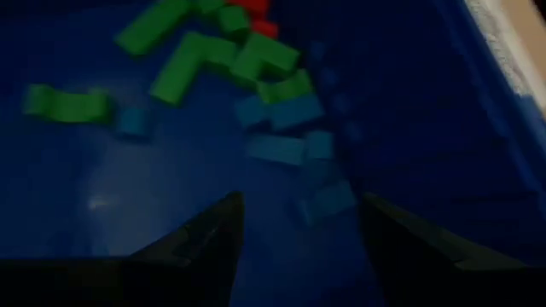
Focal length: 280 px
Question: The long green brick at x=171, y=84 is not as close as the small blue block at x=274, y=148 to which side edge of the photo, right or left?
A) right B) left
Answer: A) right

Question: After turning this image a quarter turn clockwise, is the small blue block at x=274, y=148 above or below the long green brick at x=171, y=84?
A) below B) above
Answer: A) below

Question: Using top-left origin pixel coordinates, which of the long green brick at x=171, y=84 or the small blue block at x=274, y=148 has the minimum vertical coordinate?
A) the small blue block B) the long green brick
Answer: B) the long green brick

